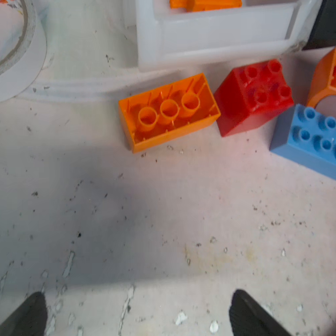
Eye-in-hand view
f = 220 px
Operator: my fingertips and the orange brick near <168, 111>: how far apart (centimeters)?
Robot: 11.1
